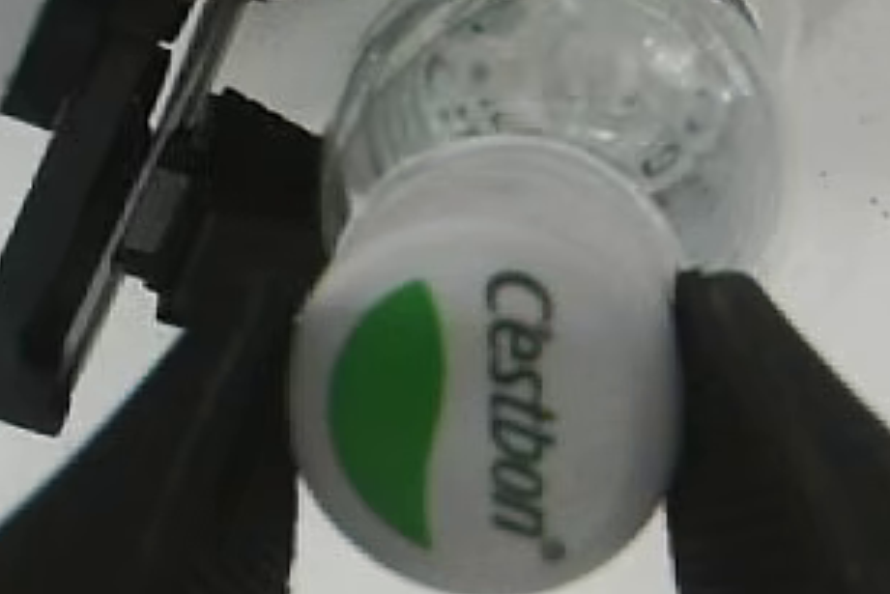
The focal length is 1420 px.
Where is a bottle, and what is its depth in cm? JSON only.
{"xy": [468, 467], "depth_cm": 9.9}
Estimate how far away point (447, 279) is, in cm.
9.8
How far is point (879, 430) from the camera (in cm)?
9.2
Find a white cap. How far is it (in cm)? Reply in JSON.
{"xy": [485, 381], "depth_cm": 9.8}
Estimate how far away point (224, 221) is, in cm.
20.5
